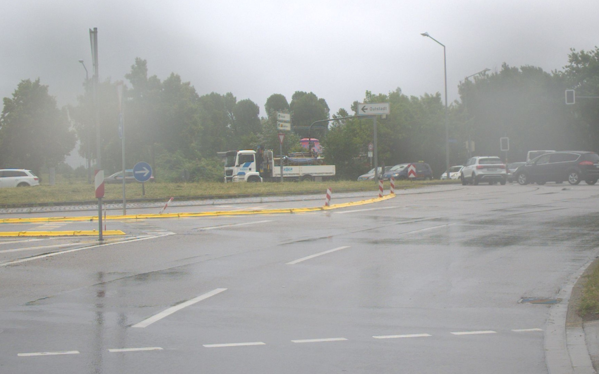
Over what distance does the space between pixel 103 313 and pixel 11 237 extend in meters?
2.42

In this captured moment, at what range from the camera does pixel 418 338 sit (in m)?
10.2

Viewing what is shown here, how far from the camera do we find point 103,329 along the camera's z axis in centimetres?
2084

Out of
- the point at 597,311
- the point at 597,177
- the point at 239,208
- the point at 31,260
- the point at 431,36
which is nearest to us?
the point at 597,311

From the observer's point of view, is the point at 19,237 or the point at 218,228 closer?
the point at 19,237

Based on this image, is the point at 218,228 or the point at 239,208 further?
the point at 239,208

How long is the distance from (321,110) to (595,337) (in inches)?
1414

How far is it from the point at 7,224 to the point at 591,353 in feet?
61.0

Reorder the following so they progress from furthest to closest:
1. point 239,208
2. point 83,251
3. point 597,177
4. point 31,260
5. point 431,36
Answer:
point 597,177
point 431,36
point 239,208
point 83,251
point 31,260

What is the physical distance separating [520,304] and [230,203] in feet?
69.4

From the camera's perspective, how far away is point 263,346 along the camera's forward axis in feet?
31.1

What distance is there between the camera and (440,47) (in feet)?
148

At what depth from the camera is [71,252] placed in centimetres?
1828

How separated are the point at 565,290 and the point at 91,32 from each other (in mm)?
10640

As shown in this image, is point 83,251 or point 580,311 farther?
point 83,251

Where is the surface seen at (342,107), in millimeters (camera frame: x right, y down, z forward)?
(1693, -3069, 46063)

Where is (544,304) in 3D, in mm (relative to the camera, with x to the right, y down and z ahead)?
(2557, 1226, 12409)

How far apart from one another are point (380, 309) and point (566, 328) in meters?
35.1

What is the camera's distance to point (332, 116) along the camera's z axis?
4583cm

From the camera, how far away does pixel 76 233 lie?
2201cm

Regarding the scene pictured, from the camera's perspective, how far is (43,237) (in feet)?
71.5

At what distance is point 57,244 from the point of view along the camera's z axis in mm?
20717

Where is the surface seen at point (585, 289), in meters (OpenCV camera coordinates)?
(2.95, 1.05, 12.24)
